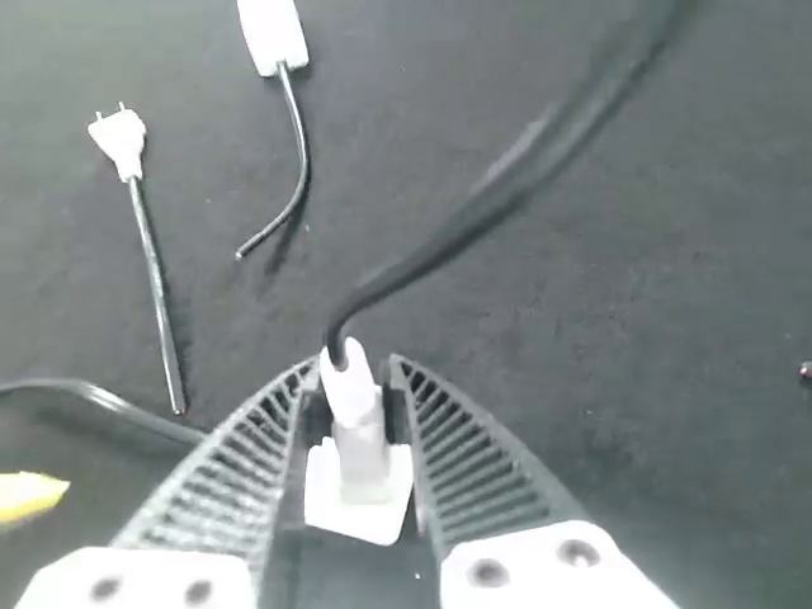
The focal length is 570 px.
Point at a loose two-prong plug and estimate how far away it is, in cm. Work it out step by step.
Location: (118, 141)
Edge pixels: (105, 154), (145, 126)
Span in pixels = sqrt((145 - 105)^2 + (154 - 126)^2) = 49 px
True span ≈ 2.3 cm
Depth = focal length * true span / span in pixels = 570 * 2.3 / 49 = 26.8 cm
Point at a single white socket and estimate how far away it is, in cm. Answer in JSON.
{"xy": [273, 31], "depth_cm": 29.2}
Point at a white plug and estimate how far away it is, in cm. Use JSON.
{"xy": [357, 438], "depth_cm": 12.4}
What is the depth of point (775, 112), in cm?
23.8
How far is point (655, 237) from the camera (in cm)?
21.3
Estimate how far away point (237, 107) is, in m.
0.296
